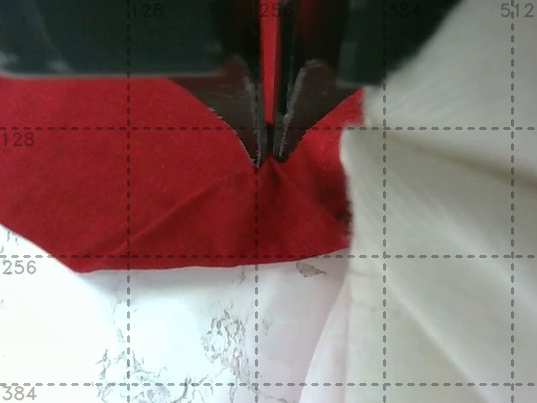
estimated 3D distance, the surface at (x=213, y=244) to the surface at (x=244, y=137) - 56 millimetres
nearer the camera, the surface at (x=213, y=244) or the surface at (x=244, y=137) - the surface at (x=244, y=137)
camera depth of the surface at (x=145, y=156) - 165 millimetres
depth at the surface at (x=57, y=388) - 162 millimetres
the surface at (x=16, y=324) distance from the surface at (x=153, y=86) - 120 millimetres
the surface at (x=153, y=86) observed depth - 178 millimetres
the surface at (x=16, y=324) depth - 170 millimetres
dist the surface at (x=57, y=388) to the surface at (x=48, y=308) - 33 millimetres
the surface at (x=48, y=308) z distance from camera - 170 millimetres
